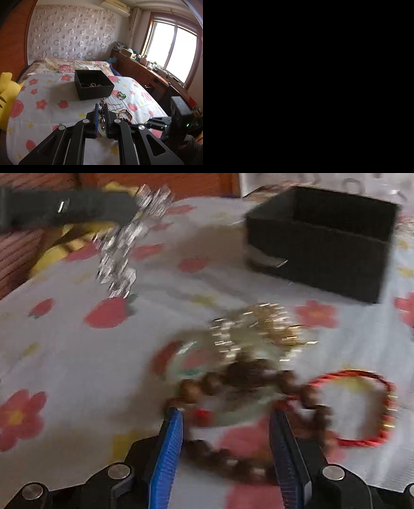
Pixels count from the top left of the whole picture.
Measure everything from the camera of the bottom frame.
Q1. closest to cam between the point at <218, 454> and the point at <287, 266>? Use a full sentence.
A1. Of the point at <218, 454> and the point at <287, 266>, the one in front from the camera's view is the point at <218, 454>.

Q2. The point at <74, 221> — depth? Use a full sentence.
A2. The distance from the camera to the point at <74, 221> is 12.1 centimeters.

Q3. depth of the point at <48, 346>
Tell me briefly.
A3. The depth of the point at <48, 346> is 23.4 centimeters.

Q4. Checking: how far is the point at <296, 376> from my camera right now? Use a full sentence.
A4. The point at <296, 376> has a depth from the camera of 17.4 centimeters.

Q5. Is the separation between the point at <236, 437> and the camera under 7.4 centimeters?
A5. nope

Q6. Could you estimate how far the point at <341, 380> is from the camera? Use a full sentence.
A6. From the lens, the point at <341, 380> is about 16.7 centimeters away.

